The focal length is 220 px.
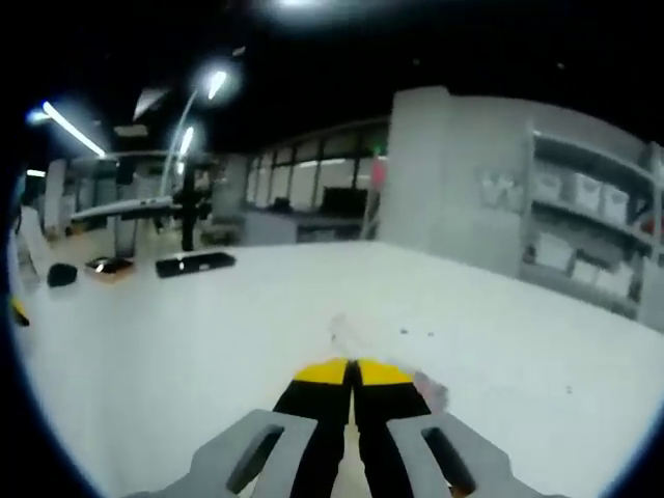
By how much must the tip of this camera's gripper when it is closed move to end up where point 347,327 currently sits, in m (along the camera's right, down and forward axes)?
(-0.011, 0.026, 0.126)

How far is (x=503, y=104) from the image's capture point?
154.0cm

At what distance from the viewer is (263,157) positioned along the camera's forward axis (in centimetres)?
442.4

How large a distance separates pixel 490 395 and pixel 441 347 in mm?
91

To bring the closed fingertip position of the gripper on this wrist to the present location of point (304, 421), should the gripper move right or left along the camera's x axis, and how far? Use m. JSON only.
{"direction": "left", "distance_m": 0.024}

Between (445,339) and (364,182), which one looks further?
(364,182)

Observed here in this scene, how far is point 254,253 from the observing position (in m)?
0.527

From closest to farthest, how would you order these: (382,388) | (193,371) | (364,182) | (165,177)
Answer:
1. (382,388)
2. (193,371)
3. (165,177)
4. (364,182)

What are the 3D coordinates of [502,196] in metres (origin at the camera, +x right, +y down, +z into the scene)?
(1.629, -0.656, 1.827)

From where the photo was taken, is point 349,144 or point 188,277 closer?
point 188,277

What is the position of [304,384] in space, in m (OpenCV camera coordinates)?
(-0.017, 0.051, 0.079)

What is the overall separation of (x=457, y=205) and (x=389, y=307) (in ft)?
7.393

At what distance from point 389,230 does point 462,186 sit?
1016mm

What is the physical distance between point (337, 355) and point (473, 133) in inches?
104.82

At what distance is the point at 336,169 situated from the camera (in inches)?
148.24

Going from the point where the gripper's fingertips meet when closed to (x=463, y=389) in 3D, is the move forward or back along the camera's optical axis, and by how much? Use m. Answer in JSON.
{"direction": "forward", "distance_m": 0.028}

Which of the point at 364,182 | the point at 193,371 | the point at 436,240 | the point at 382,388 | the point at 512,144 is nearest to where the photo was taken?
the point at 382,388

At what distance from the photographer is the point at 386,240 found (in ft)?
8.632

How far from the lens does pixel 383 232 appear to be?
103.68 inches

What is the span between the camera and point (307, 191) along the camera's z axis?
4.194m

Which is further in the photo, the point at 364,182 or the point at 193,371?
the point at 364,182

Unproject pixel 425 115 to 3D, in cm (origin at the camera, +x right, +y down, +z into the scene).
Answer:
(93.6, -171.0, 210.1)

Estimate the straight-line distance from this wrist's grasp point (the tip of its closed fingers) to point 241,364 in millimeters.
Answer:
115

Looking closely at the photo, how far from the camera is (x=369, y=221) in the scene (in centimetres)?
257.8

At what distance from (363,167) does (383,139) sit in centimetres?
58.9

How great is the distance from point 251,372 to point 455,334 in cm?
24.6

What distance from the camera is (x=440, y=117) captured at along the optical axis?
2.013 metres
